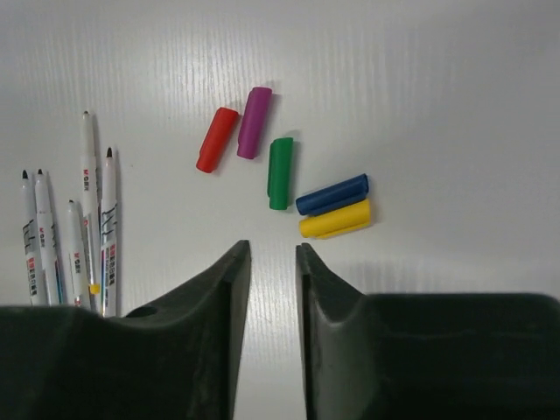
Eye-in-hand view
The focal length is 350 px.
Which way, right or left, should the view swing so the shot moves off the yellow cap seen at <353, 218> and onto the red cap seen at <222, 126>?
left
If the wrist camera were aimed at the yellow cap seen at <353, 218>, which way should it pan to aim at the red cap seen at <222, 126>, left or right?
left
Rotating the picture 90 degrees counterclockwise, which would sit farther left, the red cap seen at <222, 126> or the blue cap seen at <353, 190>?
the red cap
